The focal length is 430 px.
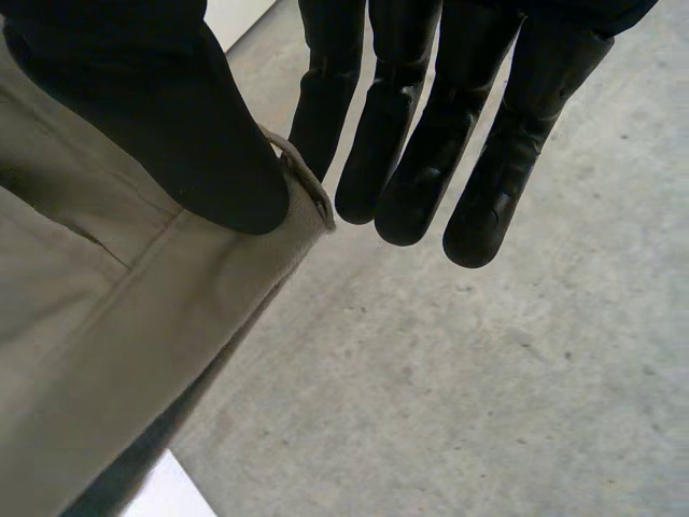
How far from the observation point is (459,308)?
0.71 meters

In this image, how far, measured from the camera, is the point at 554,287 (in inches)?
27.14

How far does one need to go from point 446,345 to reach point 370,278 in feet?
0.57

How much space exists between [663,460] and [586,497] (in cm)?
11.9

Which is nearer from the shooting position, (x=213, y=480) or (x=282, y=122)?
(x=213, y=480)

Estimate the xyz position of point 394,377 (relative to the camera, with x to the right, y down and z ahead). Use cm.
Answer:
(9.0, 20.5, 71.0)

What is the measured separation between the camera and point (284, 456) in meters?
0.72

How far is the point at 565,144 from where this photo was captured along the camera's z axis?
0.75 metres

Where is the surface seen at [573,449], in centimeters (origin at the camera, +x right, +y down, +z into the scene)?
(34.5, 28.9, 62.4)

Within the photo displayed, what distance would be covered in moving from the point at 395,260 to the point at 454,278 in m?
0.11

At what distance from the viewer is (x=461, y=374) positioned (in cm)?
68.7

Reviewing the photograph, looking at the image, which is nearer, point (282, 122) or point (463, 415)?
point (463, 415)

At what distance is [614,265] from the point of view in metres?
0.68

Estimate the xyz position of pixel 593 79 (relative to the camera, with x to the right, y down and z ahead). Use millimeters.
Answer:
(464, -323, 771)

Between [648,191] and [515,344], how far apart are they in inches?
13.36

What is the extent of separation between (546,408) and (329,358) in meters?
0.35

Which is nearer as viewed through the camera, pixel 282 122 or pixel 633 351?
pixel 633 351

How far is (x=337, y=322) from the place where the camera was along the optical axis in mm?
757

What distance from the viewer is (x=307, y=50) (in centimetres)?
93.1

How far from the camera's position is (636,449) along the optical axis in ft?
1.99

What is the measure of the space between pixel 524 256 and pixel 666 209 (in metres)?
0.23
